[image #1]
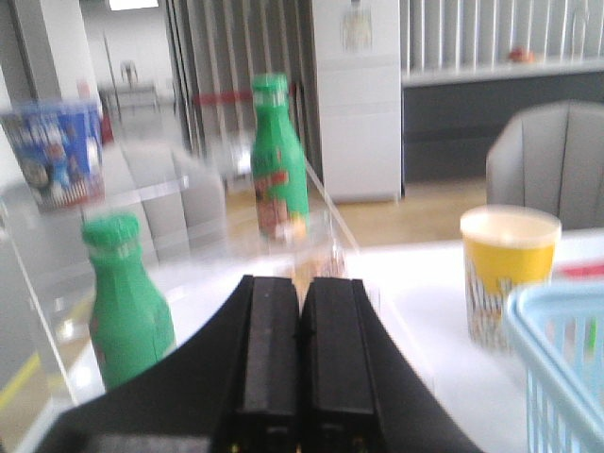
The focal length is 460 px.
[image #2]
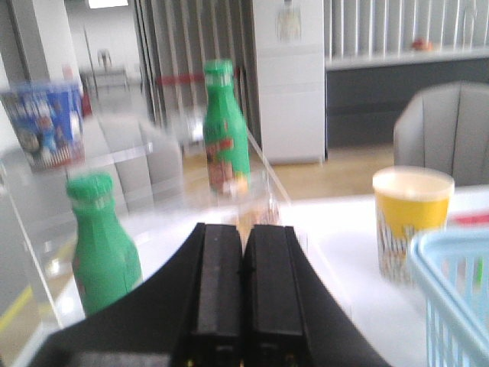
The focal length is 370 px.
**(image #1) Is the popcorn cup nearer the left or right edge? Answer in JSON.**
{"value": "right"}

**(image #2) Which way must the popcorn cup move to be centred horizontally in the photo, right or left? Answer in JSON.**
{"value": "left"}

